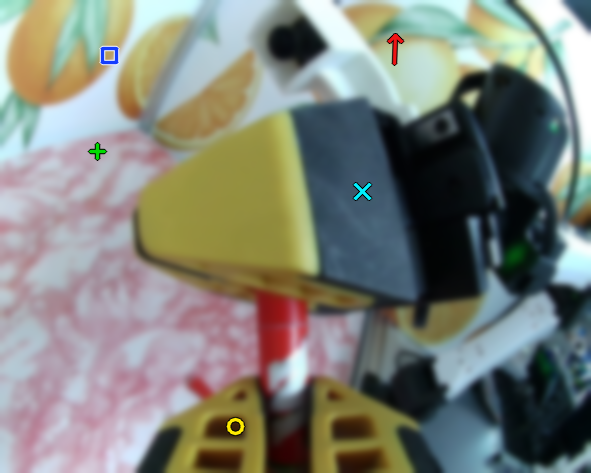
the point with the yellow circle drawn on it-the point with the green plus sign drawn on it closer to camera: the point with the yellow circle drawn on it
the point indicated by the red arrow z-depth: 47.7 centimeters
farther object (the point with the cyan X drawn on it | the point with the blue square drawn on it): the point with the blue square drawn on it
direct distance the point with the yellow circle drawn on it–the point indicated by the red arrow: 64.2 centimeters
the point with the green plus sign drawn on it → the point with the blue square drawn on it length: 20.2 centimeters
